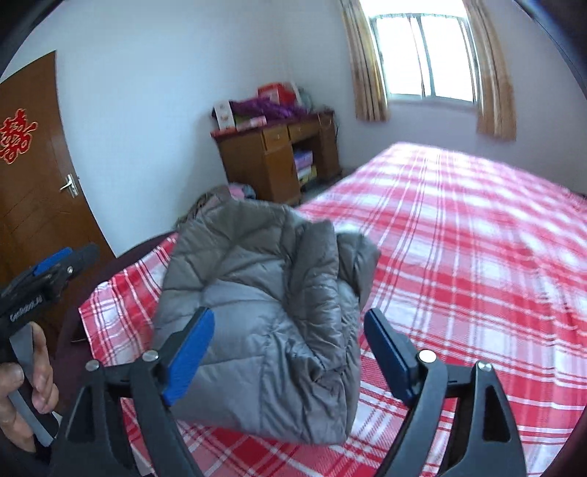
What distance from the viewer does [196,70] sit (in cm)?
133.2

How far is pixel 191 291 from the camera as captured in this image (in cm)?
29.3

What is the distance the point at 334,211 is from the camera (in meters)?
0.535

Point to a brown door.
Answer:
[33, 176]

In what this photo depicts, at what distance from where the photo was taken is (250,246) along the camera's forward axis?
30.1 centimetres

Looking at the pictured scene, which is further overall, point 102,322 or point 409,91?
point 409,91

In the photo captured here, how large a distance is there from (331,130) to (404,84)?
92.7 cm

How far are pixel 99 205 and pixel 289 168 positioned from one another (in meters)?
1.523

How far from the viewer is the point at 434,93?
131.1 centimetres

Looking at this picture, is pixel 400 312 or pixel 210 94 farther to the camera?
pixel 210 94

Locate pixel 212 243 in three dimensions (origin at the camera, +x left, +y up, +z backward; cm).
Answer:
(10.8, 1.2, -31.8)

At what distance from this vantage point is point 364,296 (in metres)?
0.260

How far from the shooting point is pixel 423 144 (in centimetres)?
163.0

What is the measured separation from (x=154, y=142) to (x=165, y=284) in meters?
1.611

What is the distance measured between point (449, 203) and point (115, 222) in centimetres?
192.7

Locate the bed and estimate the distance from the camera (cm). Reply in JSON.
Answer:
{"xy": [477, 239], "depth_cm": 35.2}

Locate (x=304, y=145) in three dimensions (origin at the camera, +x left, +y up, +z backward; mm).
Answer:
(-172, 1029, -2008)

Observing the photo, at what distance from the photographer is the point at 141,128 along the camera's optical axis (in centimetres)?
123.7

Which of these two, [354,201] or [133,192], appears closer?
[354,201]
